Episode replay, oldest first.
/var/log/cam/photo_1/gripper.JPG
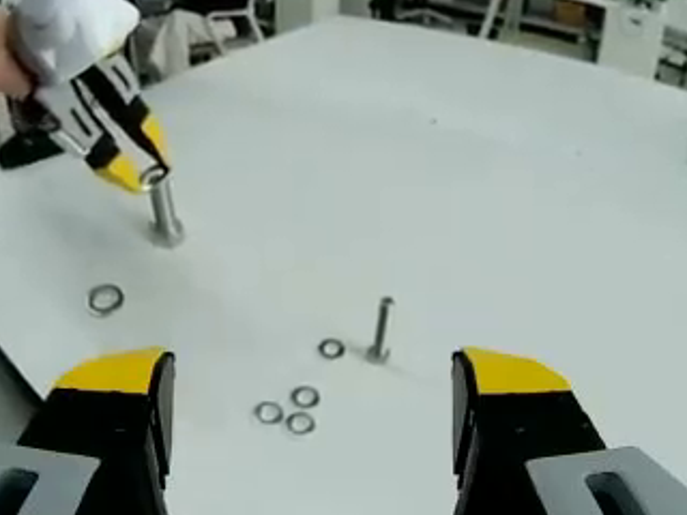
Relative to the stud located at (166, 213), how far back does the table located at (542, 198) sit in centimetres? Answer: 9.9 centimetres
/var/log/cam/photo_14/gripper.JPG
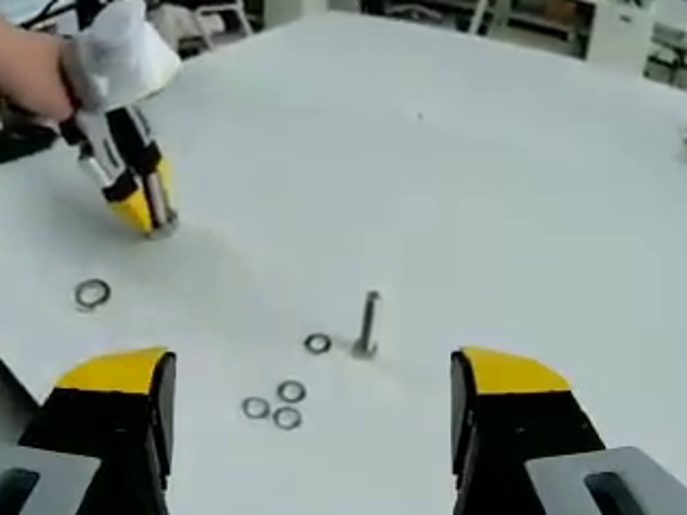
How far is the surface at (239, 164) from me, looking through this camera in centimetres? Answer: 51.6 centimetres
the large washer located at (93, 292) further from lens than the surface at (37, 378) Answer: yes
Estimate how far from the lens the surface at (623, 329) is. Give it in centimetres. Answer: 34.4 centimetres
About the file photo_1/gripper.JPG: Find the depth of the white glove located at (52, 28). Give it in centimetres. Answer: 20.4 centimetres
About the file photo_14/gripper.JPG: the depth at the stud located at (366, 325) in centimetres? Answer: 30.5 centimetres
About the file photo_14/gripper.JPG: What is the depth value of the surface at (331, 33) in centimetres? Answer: 99.2 centimetres
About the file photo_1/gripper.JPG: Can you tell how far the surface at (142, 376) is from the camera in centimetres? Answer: 9.4 centimetres
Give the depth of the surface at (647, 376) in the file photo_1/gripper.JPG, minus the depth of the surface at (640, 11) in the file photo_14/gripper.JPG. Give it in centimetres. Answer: -175.4 centimetres
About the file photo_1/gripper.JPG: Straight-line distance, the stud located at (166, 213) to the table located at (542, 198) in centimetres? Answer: 40.7 centimetres
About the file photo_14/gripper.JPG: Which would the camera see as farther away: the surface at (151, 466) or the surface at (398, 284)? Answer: the surface at (398, 284)
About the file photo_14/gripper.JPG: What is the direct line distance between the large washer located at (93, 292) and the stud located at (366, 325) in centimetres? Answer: 22.8 centimetres
